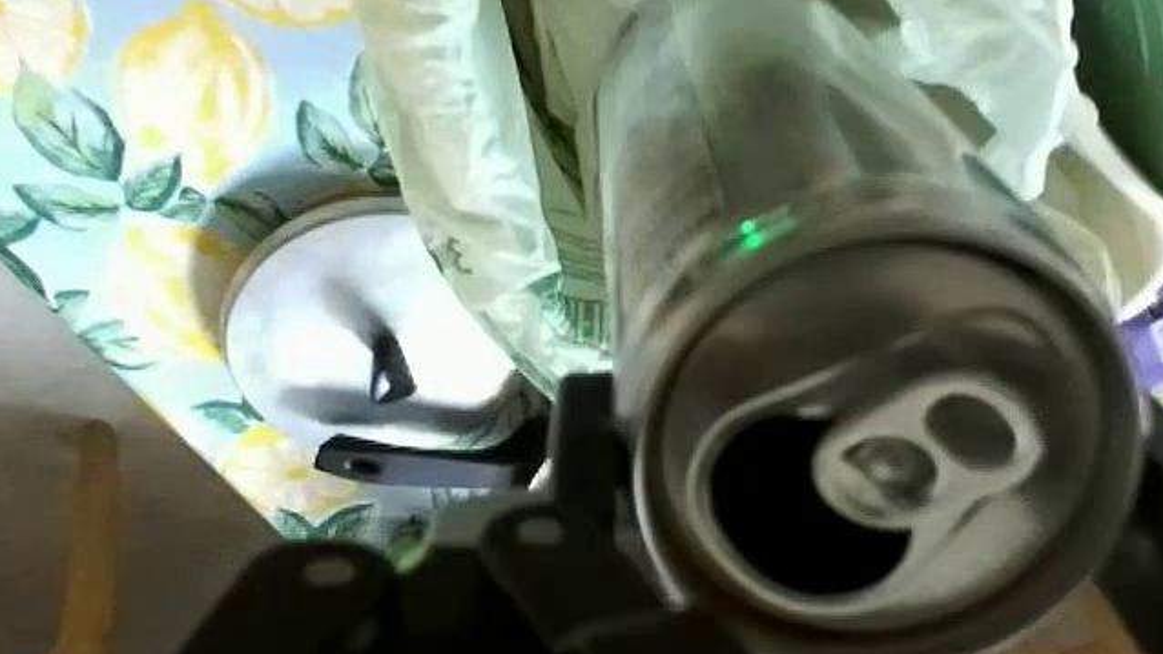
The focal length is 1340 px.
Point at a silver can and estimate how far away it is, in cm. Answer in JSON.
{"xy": [877, 396], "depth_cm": 13.2}
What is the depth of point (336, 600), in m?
0.111
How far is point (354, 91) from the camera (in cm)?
60.2
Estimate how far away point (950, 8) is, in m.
0.332
